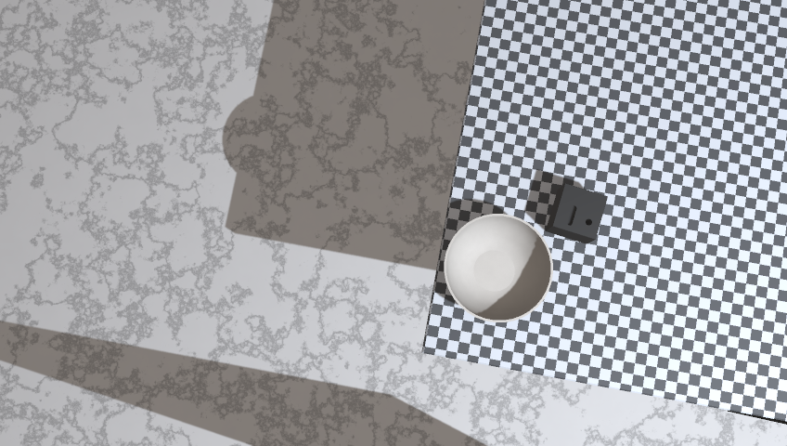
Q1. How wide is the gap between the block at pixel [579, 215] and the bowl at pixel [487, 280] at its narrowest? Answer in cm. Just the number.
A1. 2.0

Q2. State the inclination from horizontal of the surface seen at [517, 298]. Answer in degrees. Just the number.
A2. 43

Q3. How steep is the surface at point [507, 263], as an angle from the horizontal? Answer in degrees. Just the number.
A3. 0

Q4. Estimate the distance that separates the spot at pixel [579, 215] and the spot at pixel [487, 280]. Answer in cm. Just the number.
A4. 15.5

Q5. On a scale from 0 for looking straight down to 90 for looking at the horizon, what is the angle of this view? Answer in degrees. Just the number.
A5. 8

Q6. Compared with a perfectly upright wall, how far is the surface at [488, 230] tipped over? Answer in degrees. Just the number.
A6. 41

